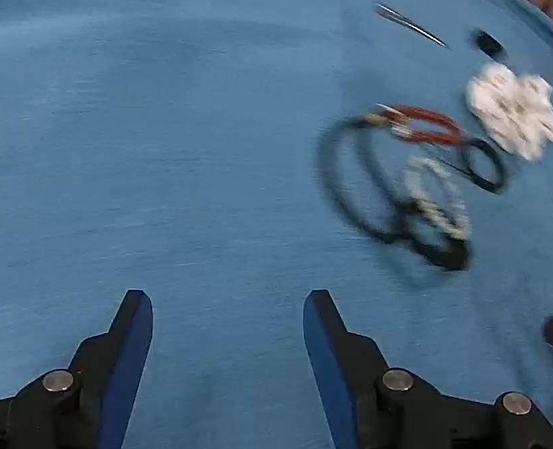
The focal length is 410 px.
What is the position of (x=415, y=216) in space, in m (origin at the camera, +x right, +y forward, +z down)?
(0.088, 0.249, -0.004)

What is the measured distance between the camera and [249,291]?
190mm

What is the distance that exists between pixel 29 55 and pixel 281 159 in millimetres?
162

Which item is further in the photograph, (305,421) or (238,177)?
(238,177)

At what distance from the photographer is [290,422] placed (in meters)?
0.167

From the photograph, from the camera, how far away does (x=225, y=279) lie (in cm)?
18.8

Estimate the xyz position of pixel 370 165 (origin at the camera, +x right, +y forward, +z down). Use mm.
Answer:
(60, 255, -36)

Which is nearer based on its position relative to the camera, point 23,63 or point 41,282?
point 41,282

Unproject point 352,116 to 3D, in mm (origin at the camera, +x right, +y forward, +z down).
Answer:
(51, 265, -71)

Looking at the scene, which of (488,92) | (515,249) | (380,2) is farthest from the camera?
(380,2)

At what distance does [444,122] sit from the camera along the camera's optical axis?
0.305 m

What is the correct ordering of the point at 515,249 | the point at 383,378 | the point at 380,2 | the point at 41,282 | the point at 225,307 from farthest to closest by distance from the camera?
the point at 380,2
the point at 515,249
the point at 225,307
the point at 41,282
the point at 383,378

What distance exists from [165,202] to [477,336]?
0.647ft

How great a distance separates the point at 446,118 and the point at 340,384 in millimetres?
280

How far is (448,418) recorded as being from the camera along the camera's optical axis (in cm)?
7.0

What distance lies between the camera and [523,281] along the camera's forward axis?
0.859ft

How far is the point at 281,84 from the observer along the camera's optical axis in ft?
0.830

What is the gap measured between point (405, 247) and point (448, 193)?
6.7 cm

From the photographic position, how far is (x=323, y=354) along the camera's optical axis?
0.100 m

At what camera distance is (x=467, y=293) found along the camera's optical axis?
0.781 feet

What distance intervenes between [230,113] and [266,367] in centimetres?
14.0

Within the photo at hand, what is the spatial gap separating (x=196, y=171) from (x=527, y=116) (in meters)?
0.277

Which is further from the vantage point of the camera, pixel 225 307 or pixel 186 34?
pixel 186 34
